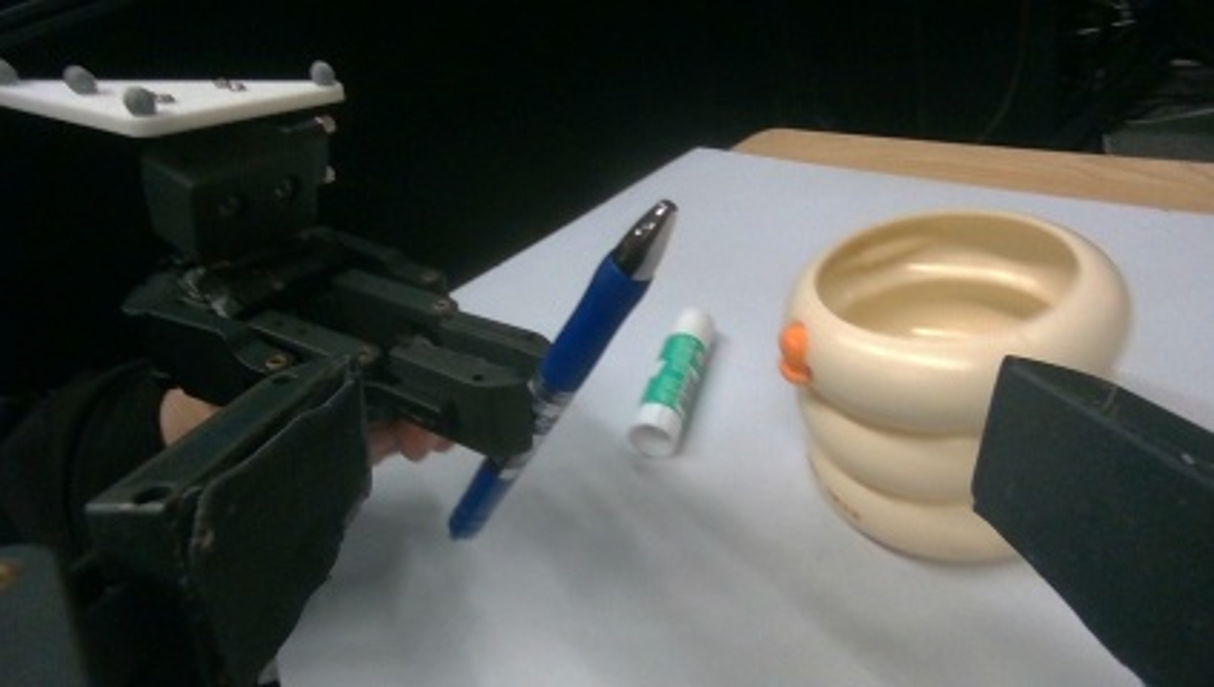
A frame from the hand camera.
camera-nearest of the glue stick and the pen holder: The pen holder
grip width for the glue stick: 24 millimeters
